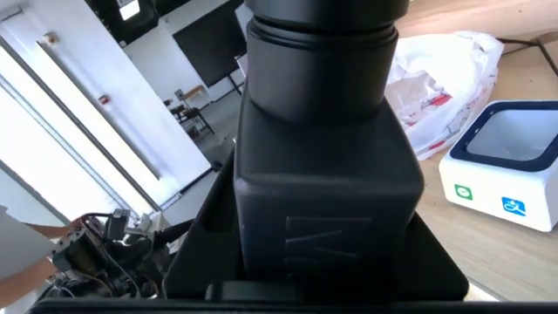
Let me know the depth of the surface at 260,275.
Maybe 7.1 cm.
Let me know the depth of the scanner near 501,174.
Maybe 25.7 cm.
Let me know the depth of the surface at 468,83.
Maybe 43.0 cm.
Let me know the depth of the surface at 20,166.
Maybe 275.9 cm.
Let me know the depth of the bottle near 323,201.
Maybe 5.6 cm.
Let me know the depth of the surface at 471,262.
Maybe 27.0 cm.
